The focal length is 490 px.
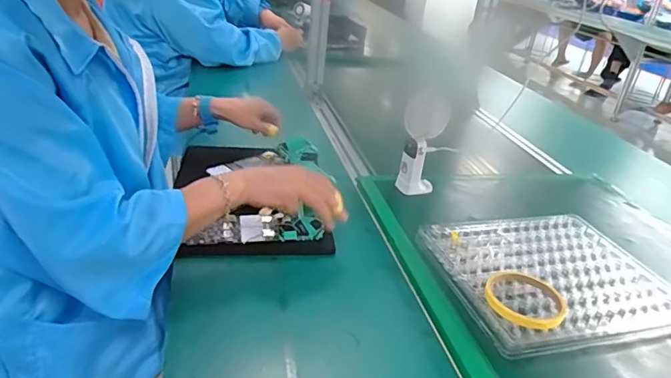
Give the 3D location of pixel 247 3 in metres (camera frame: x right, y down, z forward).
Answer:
(-0.362, -0.758, 2.023)

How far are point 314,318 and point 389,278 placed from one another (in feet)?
0.42

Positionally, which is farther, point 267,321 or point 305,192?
point 305,192

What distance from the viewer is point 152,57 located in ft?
5.51

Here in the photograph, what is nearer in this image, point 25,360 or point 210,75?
point 25,360

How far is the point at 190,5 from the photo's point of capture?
61.61 inches

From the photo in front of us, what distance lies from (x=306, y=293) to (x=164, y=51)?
52.55 inches

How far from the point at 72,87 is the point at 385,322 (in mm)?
441

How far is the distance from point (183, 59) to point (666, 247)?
152.3cm

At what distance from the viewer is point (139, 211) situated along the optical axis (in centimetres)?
56.0

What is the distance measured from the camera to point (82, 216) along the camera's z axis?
522 mm

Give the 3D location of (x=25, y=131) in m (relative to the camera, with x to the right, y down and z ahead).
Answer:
(-0.319, -0.059, 0.509)

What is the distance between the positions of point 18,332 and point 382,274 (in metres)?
0.46

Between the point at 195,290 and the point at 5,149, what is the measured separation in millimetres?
250

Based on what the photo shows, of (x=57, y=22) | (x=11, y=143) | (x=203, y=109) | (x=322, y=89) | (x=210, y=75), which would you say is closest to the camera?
(x=11, y=143)

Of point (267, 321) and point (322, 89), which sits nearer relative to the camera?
point (267, 321)

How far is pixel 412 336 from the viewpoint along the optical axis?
22.02 inches

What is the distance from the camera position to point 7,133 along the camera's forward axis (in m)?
0.50

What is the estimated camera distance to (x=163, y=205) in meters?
0.59

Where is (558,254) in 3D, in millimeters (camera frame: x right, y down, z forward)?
(318, 93, 703)

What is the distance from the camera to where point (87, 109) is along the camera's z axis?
1.821ft

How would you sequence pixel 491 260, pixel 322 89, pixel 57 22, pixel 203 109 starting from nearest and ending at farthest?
pixel 57 22 → pixel 491 260 → pixel 203 109 → pixel 322 89

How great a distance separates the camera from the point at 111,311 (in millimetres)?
601
